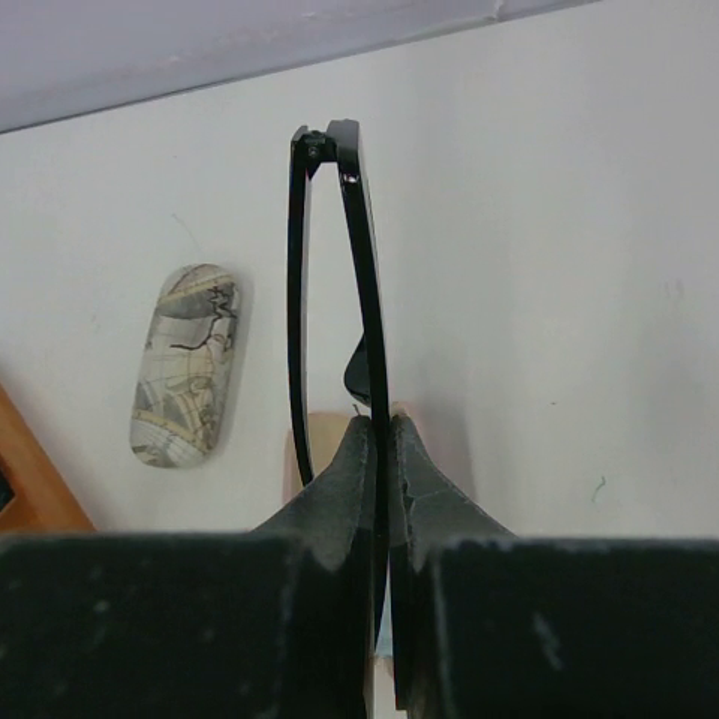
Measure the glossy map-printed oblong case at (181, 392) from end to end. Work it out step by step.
True size ≈ 15.5 cm
Edge pixels: (169, 467), (202, 264)
Size in the image = sqrt((202 - 169)^2 + (467 - 264)^2) = 206 px
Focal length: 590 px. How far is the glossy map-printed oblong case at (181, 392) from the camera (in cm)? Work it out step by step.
Depth = focal length * true size / size in the image = 590 * 15.5 / 206 = 44.4 cm
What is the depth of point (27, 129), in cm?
63.9
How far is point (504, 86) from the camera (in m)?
0.472
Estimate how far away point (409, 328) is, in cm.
41.9
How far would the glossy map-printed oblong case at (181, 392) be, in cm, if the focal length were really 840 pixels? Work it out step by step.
Depth = focal length * true size / size in the image = 840 * 15.5 / 206 = 63.2 cm
